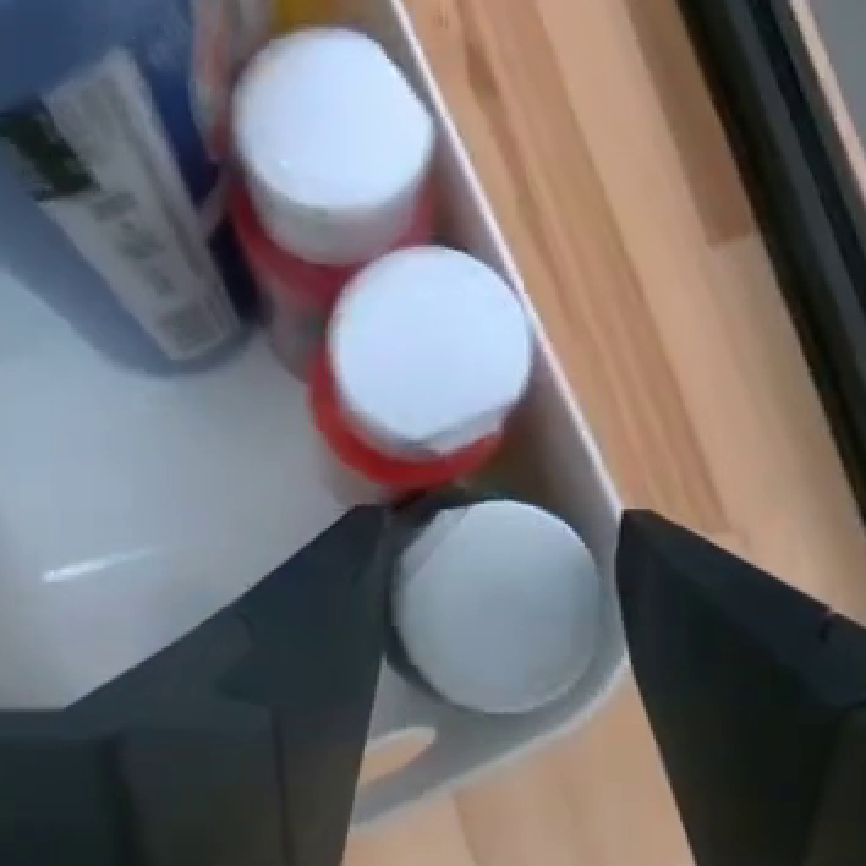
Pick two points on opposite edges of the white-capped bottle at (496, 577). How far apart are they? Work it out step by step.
Real size ≈ 2.7 cm
Endpoints: (496, 500), (496, 713)
Size in pixels = 713 − 500 = 213 px
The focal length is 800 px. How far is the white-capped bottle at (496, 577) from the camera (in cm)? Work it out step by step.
Depth = focal length × real size ÷ size in pixels = 800 × 2.7 ÷ 213 = 10.1 cm
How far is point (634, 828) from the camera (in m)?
0.204
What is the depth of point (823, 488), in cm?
22.3
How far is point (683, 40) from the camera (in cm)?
23.6
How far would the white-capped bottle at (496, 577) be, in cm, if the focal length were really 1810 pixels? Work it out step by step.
Depth = focal length × real size ÷ size in pixels = 1810 × 2.7 ÷ 213 = 22.9 cm
